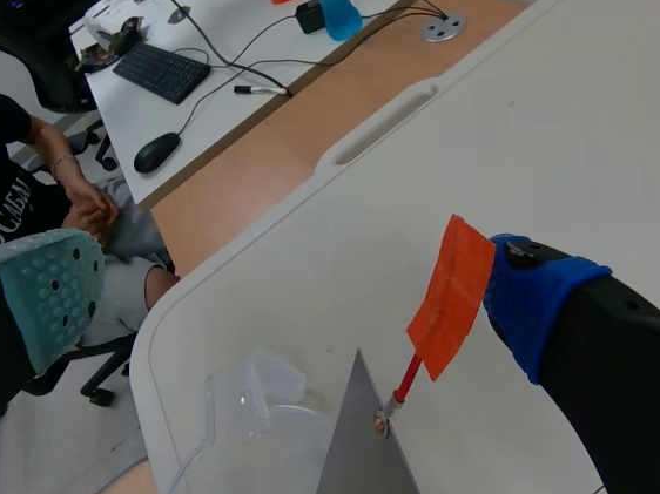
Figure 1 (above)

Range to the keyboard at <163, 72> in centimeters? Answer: 105.5 centimetres
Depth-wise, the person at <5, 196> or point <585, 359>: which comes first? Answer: point <585, 359>
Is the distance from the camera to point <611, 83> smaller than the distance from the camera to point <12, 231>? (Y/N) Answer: Y
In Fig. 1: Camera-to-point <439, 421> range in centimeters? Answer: 23.3 centimetres
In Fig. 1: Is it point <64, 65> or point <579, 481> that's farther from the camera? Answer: point <64, 65>
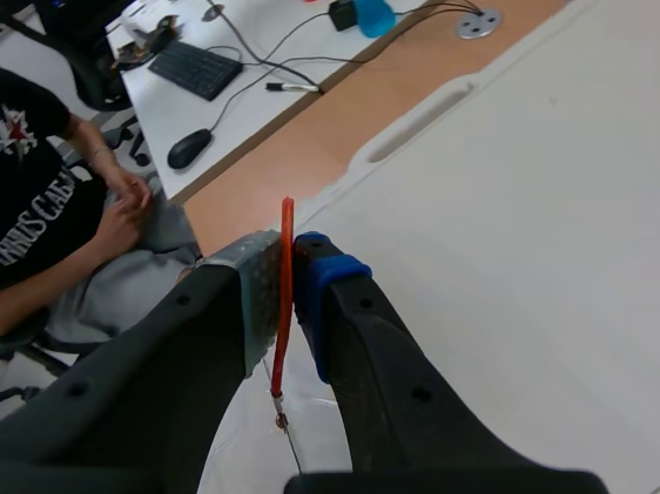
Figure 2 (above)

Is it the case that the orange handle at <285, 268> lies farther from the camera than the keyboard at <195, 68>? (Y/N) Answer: N
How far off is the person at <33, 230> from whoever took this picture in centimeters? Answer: 101.4 centimetres
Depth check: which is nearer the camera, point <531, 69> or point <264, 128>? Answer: point <531, 69>
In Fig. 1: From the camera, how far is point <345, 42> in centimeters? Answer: 83.2 centimetres
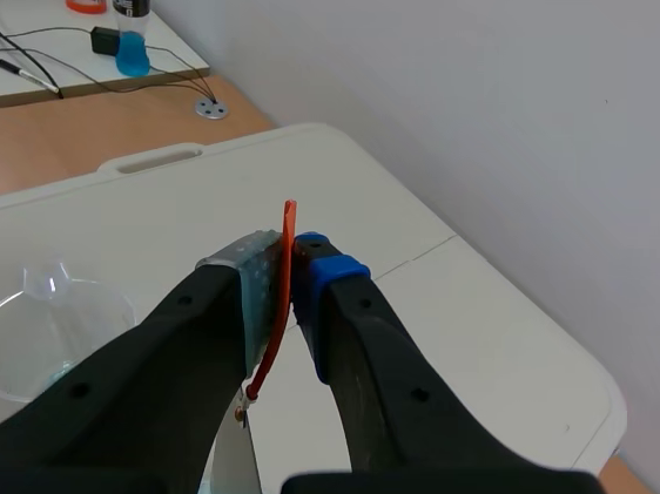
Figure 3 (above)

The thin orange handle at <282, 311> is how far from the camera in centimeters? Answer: 12.6 centimetres
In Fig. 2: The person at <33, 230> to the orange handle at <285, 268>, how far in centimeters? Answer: 110.1 centimetres
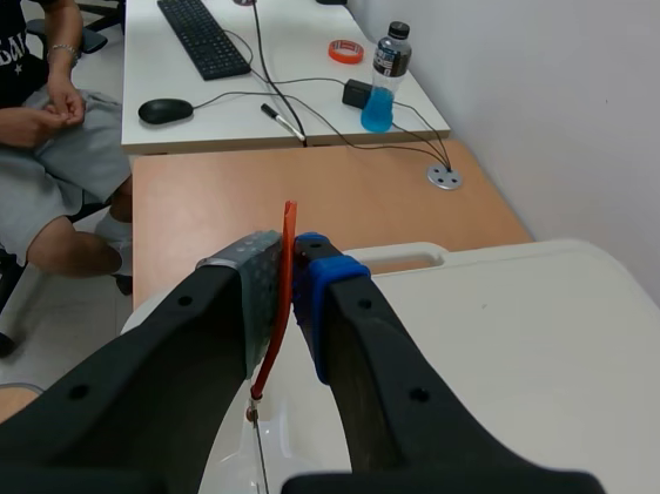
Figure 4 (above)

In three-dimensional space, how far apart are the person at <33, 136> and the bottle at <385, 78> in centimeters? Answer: 71.8 centimetres
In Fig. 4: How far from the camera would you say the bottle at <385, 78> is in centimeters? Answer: 88.6 centimetres
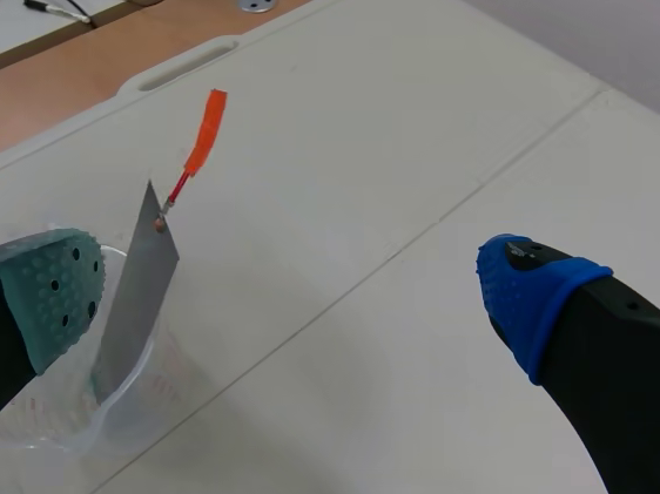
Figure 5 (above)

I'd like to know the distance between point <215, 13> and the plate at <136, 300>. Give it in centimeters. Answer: 74.5 centimetres
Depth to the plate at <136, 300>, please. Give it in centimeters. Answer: 20.1 centimetres
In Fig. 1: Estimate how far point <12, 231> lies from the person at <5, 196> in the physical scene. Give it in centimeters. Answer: 7.8 centimetres
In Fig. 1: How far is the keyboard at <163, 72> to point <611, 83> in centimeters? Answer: 99.5 centimetres
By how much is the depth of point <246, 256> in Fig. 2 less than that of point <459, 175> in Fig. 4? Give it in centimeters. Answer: 81.3 centimetres
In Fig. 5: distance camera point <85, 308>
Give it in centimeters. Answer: 10.5 centimetres
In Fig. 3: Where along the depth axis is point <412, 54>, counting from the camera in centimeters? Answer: 69.0 centimetres
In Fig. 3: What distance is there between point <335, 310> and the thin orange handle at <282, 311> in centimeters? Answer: 3.6 centimetres
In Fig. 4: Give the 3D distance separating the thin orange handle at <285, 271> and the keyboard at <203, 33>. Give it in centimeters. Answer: 115.3 centimetres
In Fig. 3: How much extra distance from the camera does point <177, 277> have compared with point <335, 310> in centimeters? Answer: 34.9 centimetres
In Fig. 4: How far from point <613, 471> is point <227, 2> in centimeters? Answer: 133.4 centimetres
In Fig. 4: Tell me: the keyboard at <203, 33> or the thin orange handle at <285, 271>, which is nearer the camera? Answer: the thin orange handle
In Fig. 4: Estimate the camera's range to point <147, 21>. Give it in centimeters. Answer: 113.2 centimetres
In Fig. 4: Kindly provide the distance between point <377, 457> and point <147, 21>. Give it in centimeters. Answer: 130.5 centimetres
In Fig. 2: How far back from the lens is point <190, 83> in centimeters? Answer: 104.6 centimetres
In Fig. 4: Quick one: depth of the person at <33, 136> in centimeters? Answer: 92.0 centimetres
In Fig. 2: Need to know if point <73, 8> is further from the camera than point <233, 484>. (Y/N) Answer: Y
